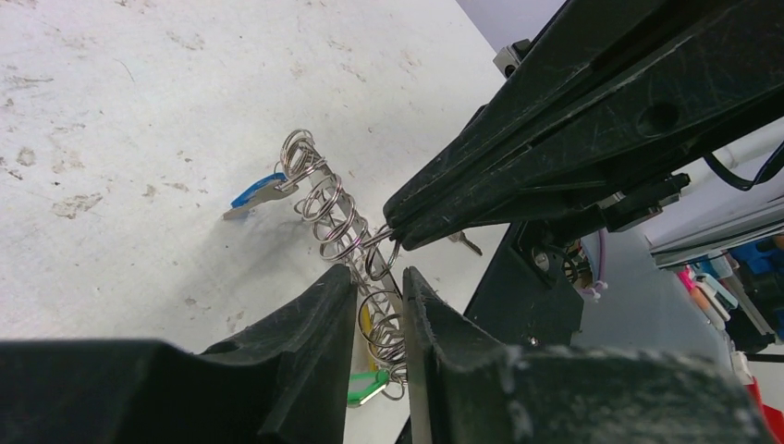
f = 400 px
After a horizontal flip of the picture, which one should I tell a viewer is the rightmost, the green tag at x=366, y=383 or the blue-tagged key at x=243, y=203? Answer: the blue-tagged key
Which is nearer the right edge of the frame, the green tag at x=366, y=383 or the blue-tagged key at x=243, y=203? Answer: the green tag
